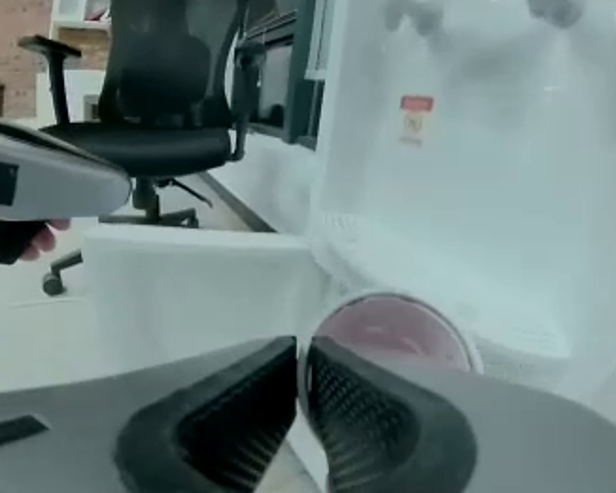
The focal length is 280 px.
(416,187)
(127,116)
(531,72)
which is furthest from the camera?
(127,116)

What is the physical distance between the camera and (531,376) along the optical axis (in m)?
0.129

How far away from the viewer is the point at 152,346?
1.339ft

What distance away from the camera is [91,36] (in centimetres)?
179.4

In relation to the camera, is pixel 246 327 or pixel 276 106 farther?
pixel 276 106

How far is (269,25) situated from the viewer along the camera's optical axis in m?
1.447

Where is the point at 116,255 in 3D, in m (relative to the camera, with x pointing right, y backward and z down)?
(-0.239, -0.323, 0.019)

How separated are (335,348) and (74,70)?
3.074 meters

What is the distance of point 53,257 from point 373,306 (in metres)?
1.181

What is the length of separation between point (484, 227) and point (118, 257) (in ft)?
1.278

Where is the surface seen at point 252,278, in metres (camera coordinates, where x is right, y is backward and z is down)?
(-0.073, -0.375, 0.043)

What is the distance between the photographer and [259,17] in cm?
162.9

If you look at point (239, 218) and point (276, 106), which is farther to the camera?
point (276, 106)

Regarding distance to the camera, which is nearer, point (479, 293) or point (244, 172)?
point (479, 293)

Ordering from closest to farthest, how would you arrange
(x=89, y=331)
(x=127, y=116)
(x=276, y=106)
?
(x=89, y=331) < (x=127, y=116) < (x=276, y=106)

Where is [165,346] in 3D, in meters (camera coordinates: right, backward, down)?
(-0.217, -0.416, 0.160)

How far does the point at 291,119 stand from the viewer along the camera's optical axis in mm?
1375

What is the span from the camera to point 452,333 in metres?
0.119

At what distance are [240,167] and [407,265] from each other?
127.1cm

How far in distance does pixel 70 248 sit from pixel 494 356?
126.5 cm

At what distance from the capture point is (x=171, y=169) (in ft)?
1.866

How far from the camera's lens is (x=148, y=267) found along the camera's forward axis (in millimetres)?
347

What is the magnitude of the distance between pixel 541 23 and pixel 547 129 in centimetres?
6.9
